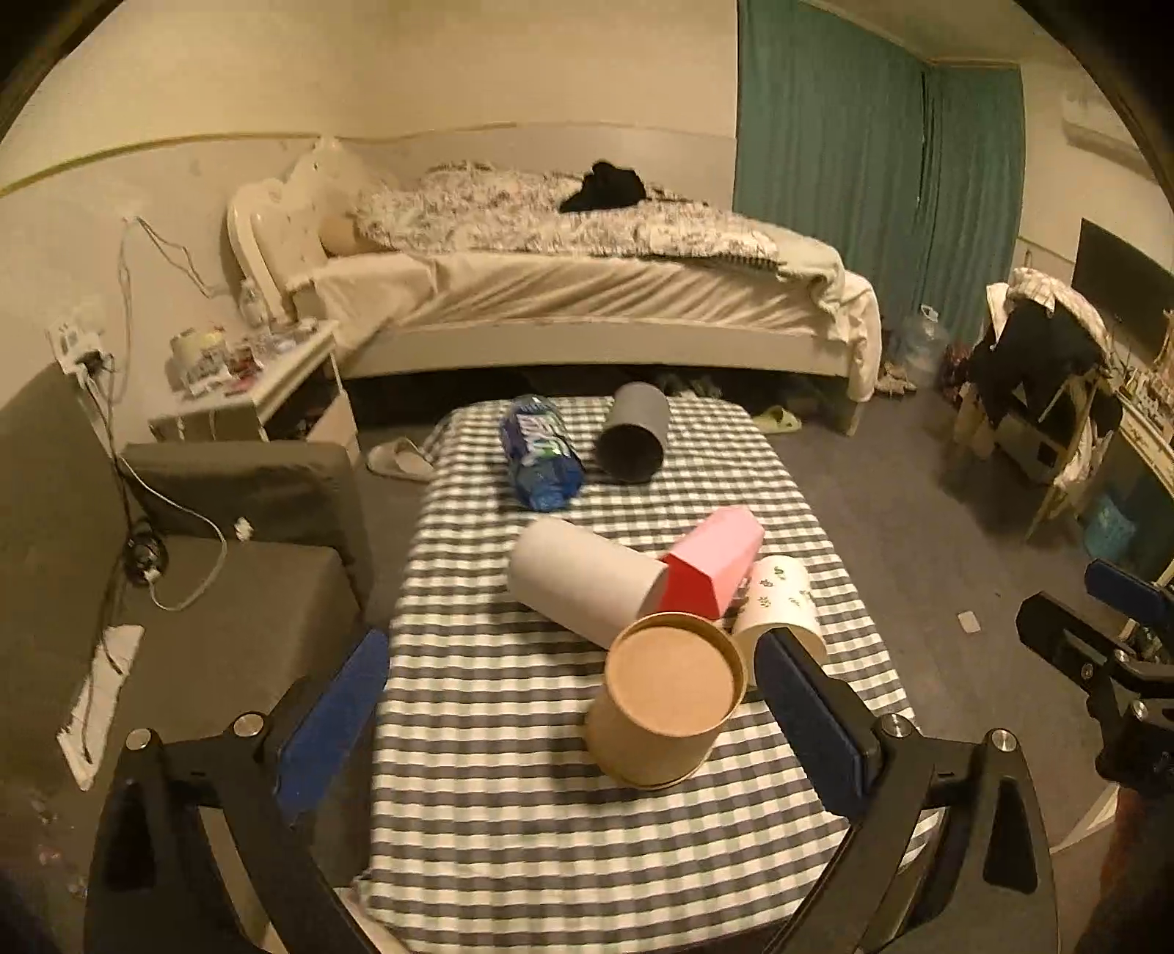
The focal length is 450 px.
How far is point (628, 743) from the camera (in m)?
0.207
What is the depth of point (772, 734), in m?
0.257
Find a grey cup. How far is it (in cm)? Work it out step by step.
Pixel: (633, 439)
Edge pixels: (606, 421), (666, 445)
Size in pixels = √((666 − 606)² + (445 − 421)²) = 65 px
Actual size ≈ 6.3 cm
Distance = focal length × actual size / size in pixels = 450 × 6.3 / 65 = 43.6 cm
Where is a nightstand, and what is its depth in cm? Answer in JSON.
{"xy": [287, 412], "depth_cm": 112.8}
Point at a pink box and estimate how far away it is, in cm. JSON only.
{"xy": [711, 561], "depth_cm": 30.3}
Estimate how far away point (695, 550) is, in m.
0.309
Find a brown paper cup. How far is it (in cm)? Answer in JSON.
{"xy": [637, 753], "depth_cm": 20.8}
